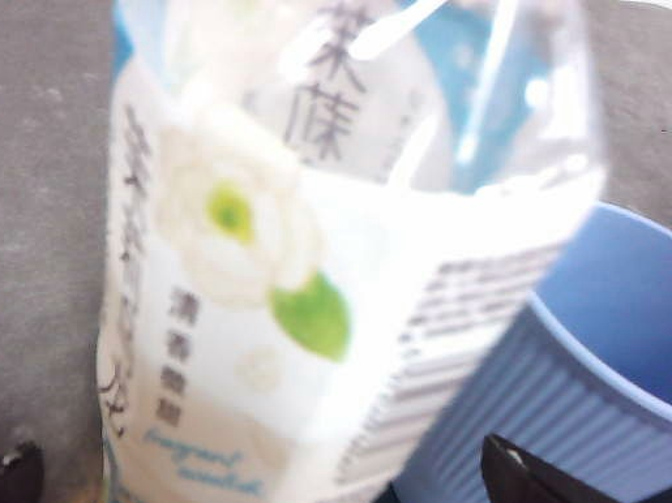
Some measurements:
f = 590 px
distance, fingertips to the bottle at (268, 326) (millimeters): 61
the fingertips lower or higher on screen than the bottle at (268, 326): lower
